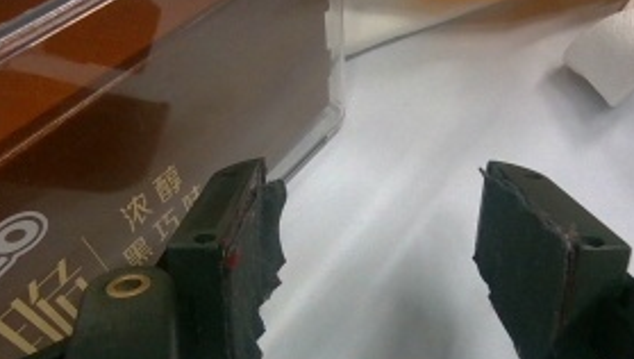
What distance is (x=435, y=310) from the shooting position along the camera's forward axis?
12.1 centimetres

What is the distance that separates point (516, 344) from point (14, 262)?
0.088 metres

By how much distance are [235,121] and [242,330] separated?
6.2 centimetres

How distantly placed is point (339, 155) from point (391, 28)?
57 mm

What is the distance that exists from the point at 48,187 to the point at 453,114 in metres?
0.122

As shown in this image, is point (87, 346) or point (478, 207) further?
point (478, 207)

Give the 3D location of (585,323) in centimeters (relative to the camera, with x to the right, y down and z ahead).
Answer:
(3.9, 2.1, 7.0)

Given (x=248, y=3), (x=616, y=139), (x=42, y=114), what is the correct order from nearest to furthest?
1. (x=42, y=114)
2. (x=248, y=3)
3. (x=616, y=139)

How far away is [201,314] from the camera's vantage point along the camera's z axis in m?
0.068

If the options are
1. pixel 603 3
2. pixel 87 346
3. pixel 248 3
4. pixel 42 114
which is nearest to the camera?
pixel 87 346

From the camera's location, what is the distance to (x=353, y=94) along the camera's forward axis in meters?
0.174

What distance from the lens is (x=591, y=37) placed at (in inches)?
5.64

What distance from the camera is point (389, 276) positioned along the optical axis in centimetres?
12.8

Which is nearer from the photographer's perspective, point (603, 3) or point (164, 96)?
point (164, 96)

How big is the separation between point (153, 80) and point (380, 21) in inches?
4.11

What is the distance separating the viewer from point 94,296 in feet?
0.206

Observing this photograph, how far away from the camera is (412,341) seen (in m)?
0.117

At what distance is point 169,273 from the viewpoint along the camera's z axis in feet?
0.221

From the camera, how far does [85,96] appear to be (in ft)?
0.284

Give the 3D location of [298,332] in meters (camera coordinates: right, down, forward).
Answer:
(-0.004, 0.037, 0.120)

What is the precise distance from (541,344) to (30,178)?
8.7 centimetres

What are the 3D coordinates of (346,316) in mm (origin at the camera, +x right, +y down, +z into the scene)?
(7, 34, 122)

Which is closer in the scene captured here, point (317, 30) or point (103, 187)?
point (103, 187)
